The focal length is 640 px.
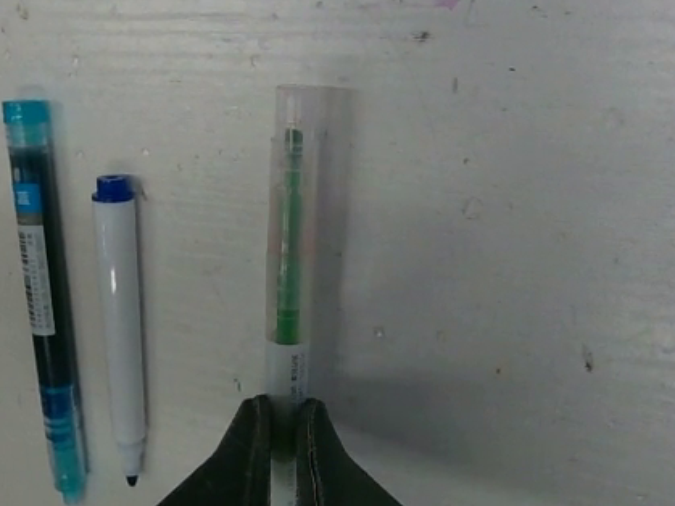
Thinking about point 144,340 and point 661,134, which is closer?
point 661,134

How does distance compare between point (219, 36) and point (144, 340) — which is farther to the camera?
point (144, 340)

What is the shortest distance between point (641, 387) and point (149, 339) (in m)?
0.115

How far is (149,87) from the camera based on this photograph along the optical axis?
0.466 ft

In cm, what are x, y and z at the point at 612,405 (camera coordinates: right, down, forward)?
(5.8, 3.2, 13.5)

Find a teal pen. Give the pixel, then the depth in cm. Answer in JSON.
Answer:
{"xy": [41, 358], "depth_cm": 16.3}

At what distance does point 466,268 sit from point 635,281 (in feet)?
0.105

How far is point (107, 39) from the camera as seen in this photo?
5.56 inches

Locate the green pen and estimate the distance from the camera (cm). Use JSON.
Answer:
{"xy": [289, 245], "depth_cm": 13.9}

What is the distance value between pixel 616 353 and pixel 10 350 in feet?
0.519

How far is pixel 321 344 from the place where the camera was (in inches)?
5.85

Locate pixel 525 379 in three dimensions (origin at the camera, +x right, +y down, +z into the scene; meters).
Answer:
(0.041, 0.027, 0.139)

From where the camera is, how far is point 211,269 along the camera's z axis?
15.1cm

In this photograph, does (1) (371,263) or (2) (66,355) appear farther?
(2) (66,355)

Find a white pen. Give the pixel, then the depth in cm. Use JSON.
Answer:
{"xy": [120, 342], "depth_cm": 15.8}

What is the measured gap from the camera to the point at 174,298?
0.156 m

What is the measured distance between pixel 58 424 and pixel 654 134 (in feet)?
0.523

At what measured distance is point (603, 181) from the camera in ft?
0.406

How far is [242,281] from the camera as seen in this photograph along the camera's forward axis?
14.9 cm

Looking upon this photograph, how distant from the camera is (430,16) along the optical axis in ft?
0.404
